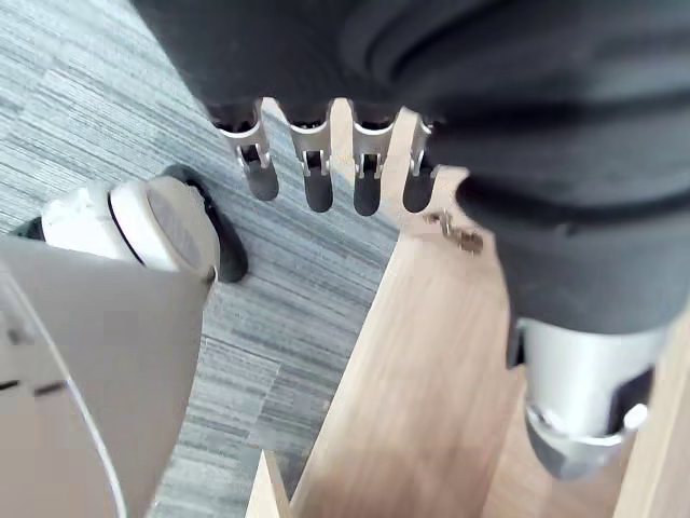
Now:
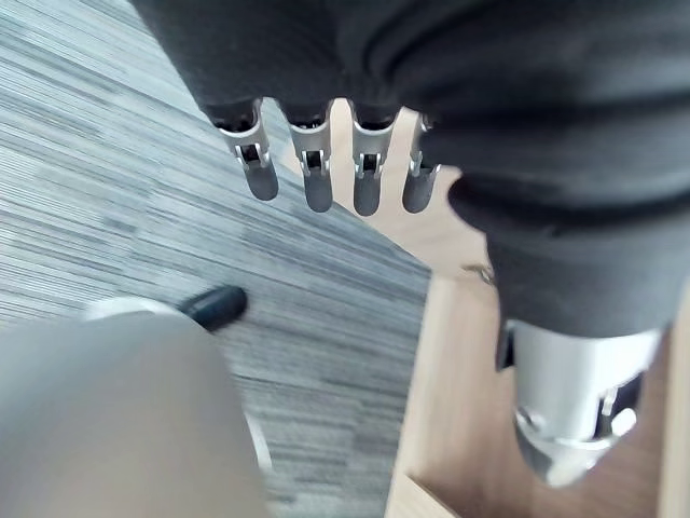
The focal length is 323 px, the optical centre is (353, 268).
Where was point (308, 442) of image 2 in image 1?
[204, 401]
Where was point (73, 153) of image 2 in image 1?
out of view
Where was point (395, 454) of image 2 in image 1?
[314, 433]
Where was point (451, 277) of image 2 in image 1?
[415, 236]
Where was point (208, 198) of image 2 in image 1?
[117, 87]
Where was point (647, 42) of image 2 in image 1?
on the gripper
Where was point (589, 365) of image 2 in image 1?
on the gripper
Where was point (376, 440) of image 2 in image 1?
[294, 416]
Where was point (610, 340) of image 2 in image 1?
on the gripper
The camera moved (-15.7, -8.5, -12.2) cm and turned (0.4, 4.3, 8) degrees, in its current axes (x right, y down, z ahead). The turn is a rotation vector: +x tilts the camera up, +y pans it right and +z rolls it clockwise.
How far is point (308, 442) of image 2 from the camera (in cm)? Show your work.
Match in image 1: (204, 401)
Lens distortion: small
Corrected for the turn = (204, 401) rotated by (-0.4, -4.3, -8) degrees = (194, 431)
Shift in x = 194 - 308 = -114 px
Pixels from centre = 194 - 353 = -159 px
Depth = (focal length * move right - pixels from centre * move ahead) / shift = (323 * (-15.7) - (-159) * (-12.2)) / (-114) = (-5071.1 - 1939.8) / (-114) = -7010.9 / (-114) = 61.5 cm
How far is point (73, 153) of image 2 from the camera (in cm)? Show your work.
Match in image 1: out of view, so can't triangulate
Estimated depth ≈ 48.8 cm
